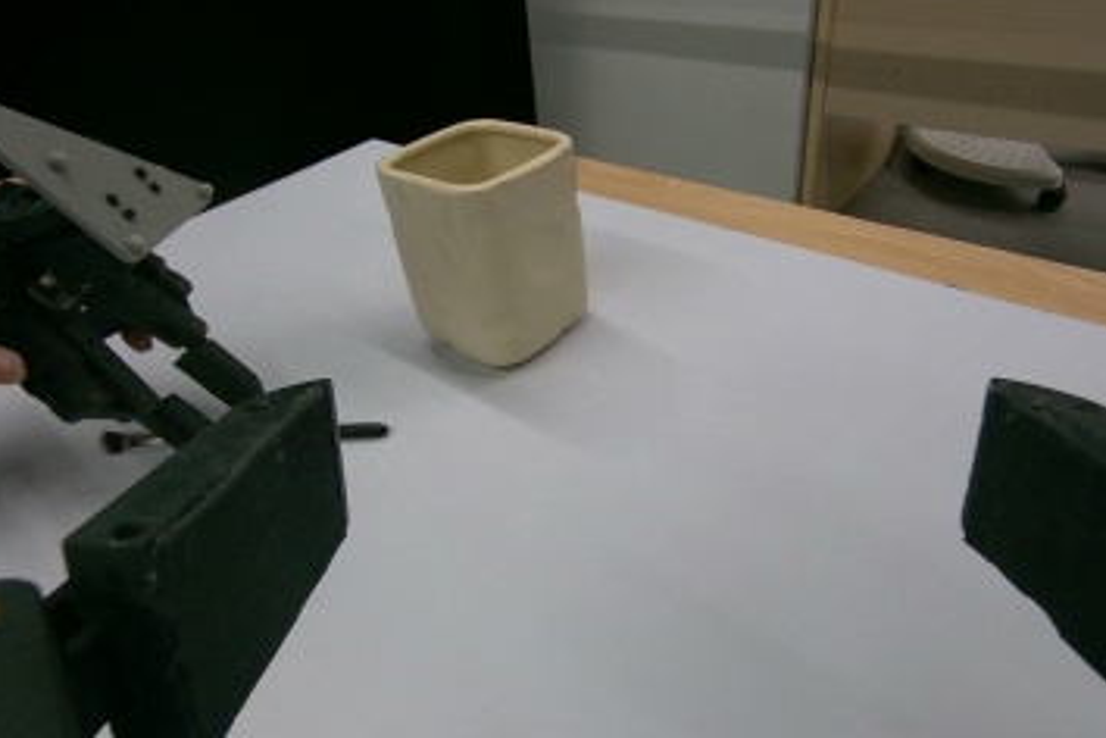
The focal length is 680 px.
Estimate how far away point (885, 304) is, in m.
0.39
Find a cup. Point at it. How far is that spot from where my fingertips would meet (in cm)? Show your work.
Where the fingertips would meet: pixel (646, 414), depth: about 11.2 cm
Cup: pixel (504, 308), depth: about 34.1 cm
Forward = object depth - fingertip depth = 34.1 - 11.2 = 22.9 cm
Right of the fingertips: about -5.2 cm
Down from the fingertips: about -3.6 cm
Total distance = sqrt(forward^2 + right^2 + down^2) = sqrt(22.9^2 + (-5.2)^2 + (-3.6)^2) = 23.8 cm
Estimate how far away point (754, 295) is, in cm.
40.6
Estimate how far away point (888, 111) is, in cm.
138.2
